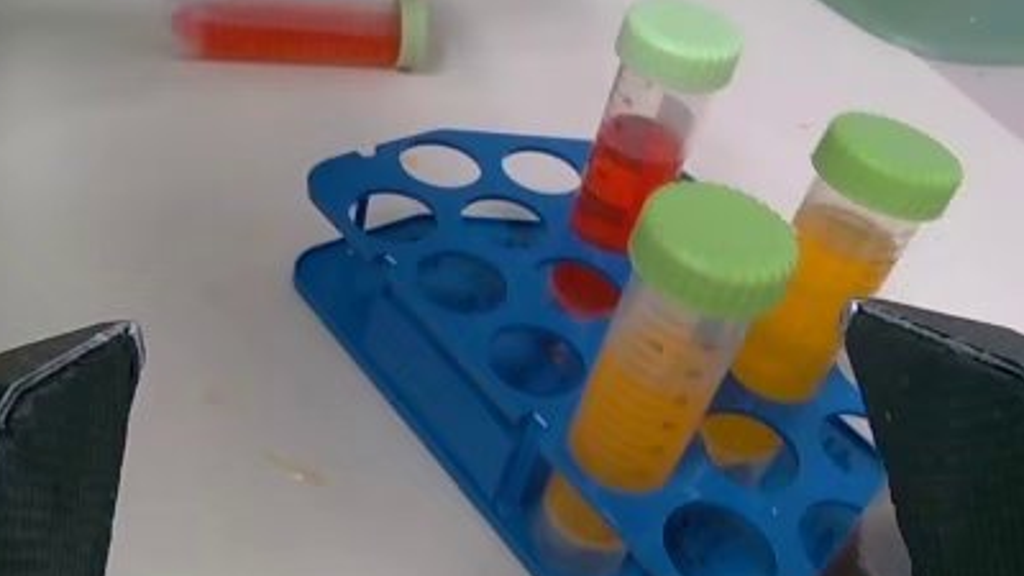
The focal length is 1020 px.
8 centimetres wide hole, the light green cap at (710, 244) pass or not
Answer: Yep.
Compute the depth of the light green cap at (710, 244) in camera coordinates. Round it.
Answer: 21 centimetres.
